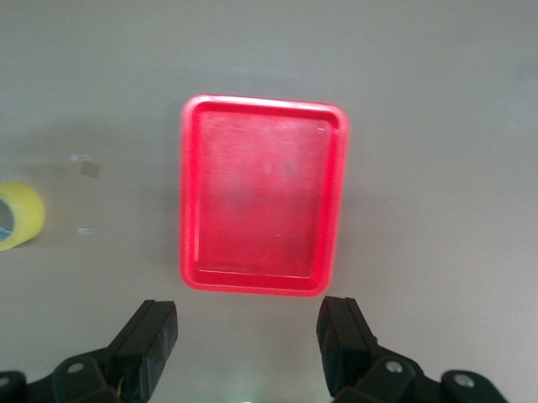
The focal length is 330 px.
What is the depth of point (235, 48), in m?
0.517
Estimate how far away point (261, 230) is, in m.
0.581
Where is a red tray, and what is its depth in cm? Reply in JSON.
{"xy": [261, 193], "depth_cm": 56.7}
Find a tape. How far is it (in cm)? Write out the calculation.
Position in the image: (18, 214)
Opposite edges: (23, 183), (23, 243)
Size in pixels = 243 − 183 = 60 px
Physical size ≈ 10.2 cm
Depth = focal length × physical size / size in pixels = 330 × 10.2 / 60 = 56.1 cm
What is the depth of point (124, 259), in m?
0.594
